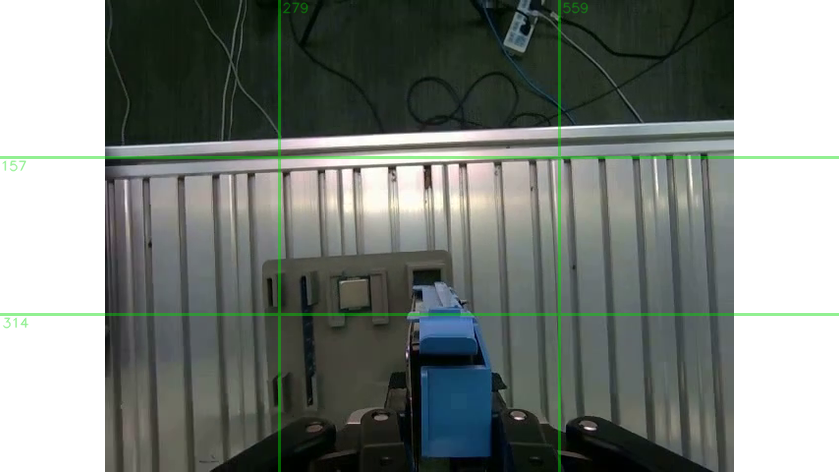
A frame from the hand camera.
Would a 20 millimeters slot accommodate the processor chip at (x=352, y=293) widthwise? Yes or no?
No
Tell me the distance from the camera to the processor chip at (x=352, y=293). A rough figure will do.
Roughly 420 millimeters
